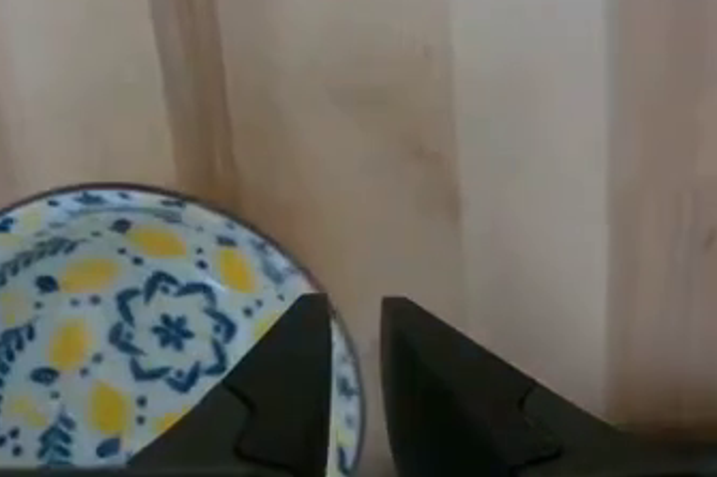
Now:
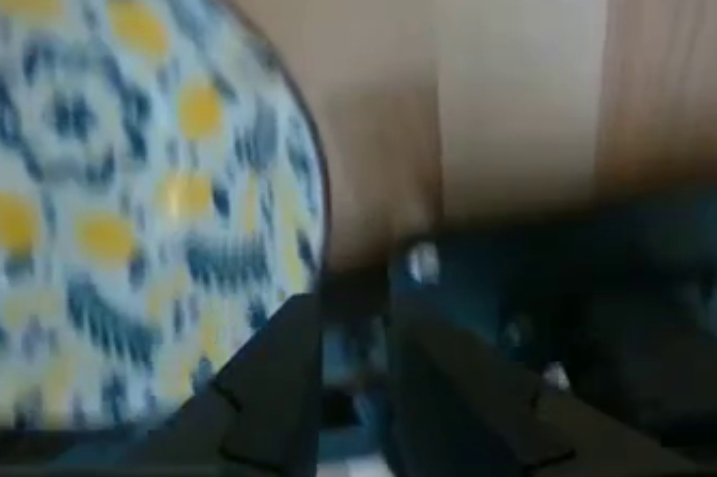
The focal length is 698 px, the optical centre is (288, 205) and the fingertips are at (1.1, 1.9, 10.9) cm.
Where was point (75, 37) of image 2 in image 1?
[188, 276]
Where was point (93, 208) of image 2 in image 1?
[175, 406]
